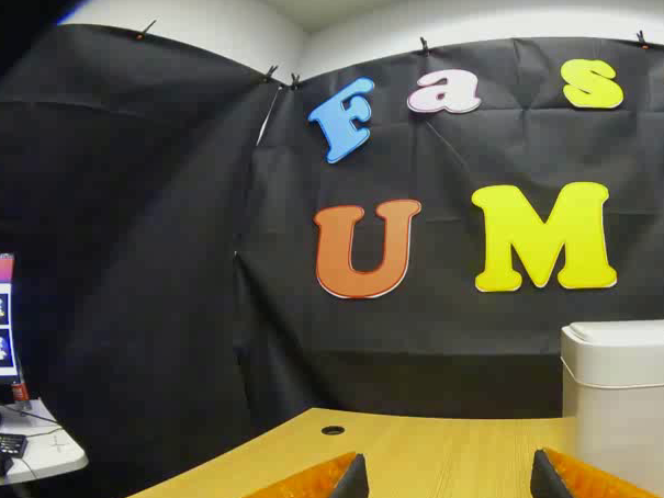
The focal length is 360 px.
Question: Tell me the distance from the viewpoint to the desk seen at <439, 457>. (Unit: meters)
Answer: Roughly 0.472 m

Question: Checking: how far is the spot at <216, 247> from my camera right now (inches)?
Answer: Roughly 37.0 in

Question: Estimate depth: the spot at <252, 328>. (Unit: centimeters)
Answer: Roughly 92.4 cm

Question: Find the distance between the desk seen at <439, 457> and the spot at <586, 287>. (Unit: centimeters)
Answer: Roughly 52.4 cm

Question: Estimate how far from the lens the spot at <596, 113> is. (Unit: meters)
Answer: Roughly 0.685 m

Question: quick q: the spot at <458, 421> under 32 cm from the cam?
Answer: No

